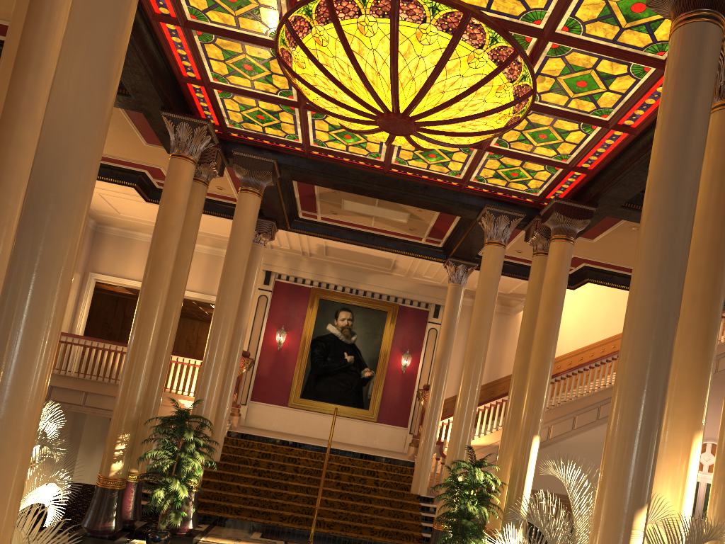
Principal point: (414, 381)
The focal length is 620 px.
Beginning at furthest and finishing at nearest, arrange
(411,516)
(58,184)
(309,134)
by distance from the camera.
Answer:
(411,516)
(309,134)
(58,184)

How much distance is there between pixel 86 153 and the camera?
3.77 meters

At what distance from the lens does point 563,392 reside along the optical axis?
18.5m

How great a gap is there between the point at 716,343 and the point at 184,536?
7.37 metres

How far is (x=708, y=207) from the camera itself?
5145 mm

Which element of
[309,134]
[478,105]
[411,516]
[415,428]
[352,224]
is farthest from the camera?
[415,428]

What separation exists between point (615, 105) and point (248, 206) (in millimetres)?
5376

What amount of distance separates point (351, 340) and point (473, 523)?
9.84 meters

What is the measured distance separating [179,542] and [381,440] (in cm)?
899

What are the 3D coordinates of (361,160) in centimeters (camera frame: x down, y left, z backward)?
(-340, 81, -947)

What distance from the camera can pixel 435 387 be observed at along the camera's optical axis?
505 inches

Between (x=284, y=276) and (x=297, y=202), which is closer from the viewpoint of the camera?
(x=297, y=202)

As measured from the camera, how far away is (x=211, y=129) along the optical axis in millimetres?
8573

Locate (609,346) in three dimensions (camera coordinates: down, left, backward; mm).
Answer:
(-1065, -6023, -18746)

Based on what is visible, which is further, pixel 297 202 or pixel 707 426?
pixel 707 426

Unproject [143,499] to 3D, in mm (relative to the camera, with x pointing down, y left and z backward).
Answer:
(2068, 4692, -10858)

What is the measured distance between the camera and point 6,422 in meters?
3.58

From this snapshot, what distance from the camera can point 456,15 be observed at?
225 inches

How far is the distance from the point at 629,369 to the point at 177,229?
6740mm

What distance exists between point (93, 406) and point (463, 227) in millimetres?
8667

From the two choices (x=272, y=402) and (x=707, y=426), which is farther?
(x=707, y=426)

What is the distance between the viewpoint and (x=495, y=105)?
6.74 metres

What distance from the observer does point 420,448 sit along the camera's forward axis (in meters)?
12.8
